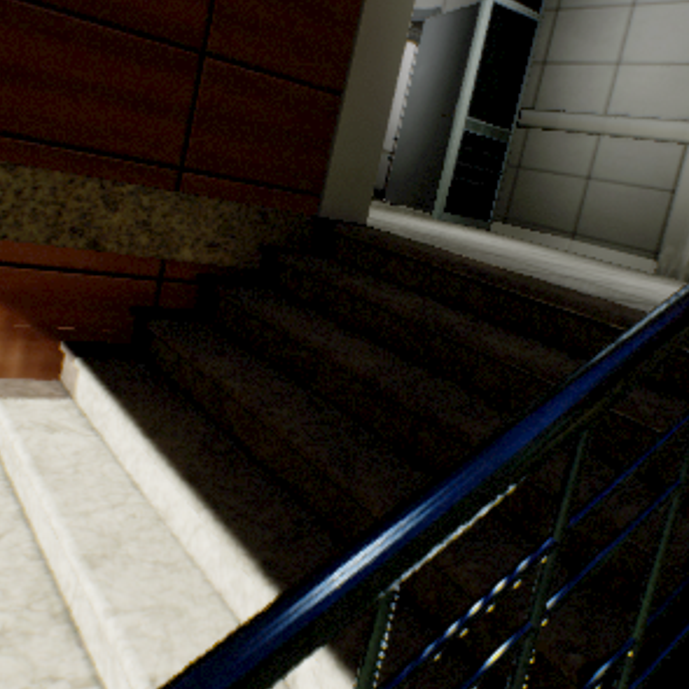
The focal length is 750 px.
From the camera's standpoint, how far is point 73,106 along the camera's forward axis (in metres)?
2.91

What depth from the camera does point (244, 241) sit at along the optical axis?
3475 millimetres

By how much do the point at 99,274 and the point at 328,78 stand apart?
1398 millimetres

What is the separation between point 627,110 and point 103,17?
4.54 meters

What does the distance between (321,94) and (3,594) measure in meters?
2.46

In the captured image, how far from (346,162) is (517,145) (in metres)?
3.75

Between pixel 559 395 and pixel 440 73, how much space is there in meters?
7.06

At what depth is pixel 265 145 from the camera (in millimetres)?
3411

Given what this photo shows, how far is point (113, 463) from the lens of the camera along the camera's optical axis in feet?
8.47

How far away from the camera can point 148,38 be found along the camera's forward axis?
2975 millimetres

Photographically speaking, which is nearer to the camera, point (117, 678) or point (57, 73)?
point (117, 678)

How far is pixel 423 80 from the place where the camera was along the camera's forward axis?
7.68 m

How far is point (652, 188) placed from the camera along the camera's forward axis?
5737 mm

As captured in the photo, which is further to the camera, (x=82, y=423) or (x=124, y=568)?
(x=82, y=423)

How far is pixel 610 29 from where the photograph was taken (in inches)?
239

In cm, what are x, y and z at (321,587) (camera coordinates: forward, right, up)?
(75, -2, -23)

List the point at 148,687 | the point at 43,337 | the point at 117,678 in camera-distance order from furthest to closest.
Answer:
the point at 43,337 → the point at 117,678 → the point at 148,687

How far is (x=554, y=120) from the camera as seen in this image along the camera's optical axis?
647 cm

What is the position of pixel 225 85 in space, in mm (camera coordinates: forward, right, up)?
(3214, -522, 1155)

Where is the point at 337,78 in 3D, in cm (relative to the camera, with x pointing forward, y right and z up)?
(350, -3, 130)

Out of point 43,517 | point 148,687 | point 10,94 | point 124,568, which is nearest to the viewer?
point 148,687

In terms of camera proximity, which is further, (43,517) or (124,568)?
(43,517)

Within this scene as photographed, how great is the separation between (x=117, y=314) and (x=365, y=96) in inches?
61.7
